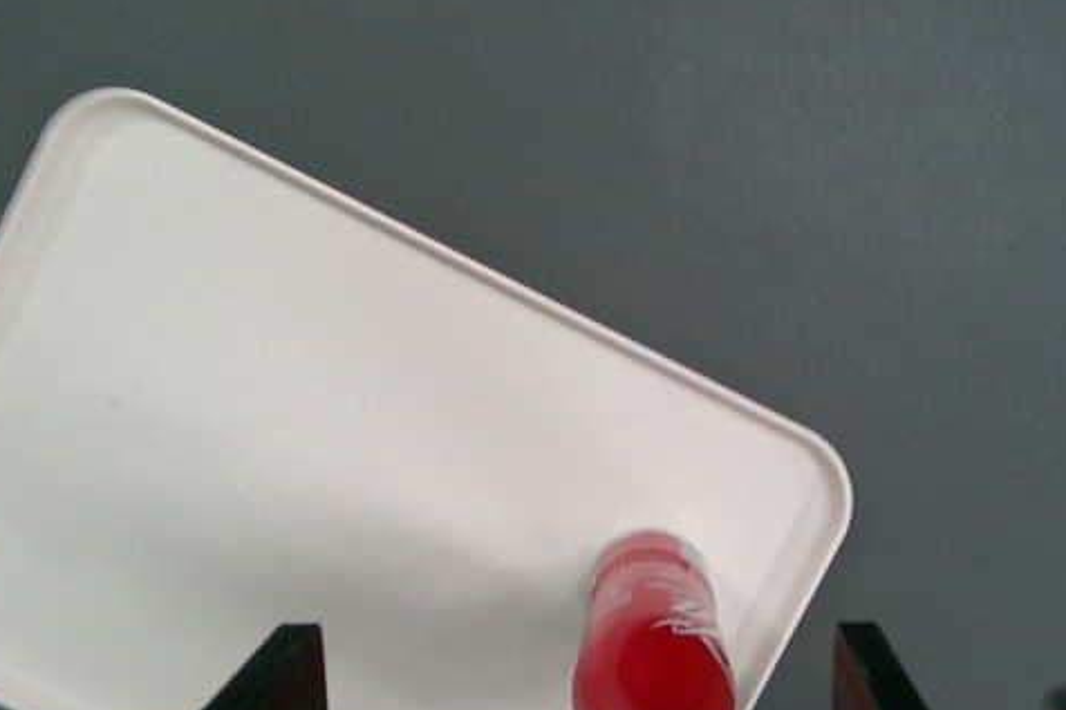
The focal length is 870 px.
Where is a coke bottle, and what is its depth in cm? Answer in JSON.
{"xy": [650, 675], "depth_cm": 22.9}
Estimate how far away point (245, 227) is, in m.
0.361
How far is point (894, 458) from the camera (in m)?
0.369
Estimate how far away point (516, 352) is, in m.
0.364
